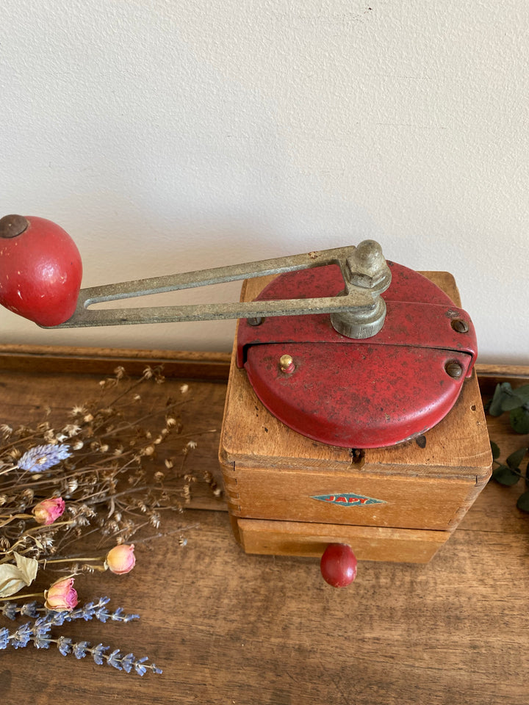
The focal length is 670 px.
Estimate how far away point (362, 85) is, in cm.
28.8
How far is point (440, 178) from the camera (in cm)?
32.2
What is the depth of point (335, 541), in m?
0.349
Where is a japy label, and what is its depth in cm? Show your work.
Location: (348, 499)
Edges: (311, 497), (384, 502)
Size in the image = sqrt((384 - 311)^2 + (502 - 497)^2) = 73 px
Actual size ≈ 3.5 cm
Depth = focal length * actual size / size in the image = 670 * 3.5 / 73 = 32.1 cm
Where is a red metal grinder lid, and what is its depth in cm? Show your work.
Location: (354, 367)
Edges: (237, 363), (475, 356)
Size in the image = sqrt((475 - 237)^2 + (363 - 356)^2) = 238 px
Actual size ≈ 10.5 cm
Depth = focal length * actual size / size in the image = 670 * 10.5 / 238 = 29.6 cm
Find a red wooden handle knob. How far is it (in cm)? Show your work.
Location: (338, 565)
Edges: (336, 543), (340, 587)
Size in the image = sqrt((340 - 336)^2 + (587 - 543)^2) = 44 px
Actual size ≈ 2.2 cm
Depth = focal length * actual size / size in the image = 670 * 2.2 / 44 = 33.5 cm
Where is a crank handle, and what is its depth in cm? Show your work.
Location: (342, 308)
Edges: (57, 325), (389, 281)
Size in the image = sqrt((389 - 57)^2 + (325 - 281)^2) = 335 px
Actual size ≈ 13.8 cm
Depth = focal length * actual size / size in the image = 670 * 13.8 / 335 = 27.6 cm
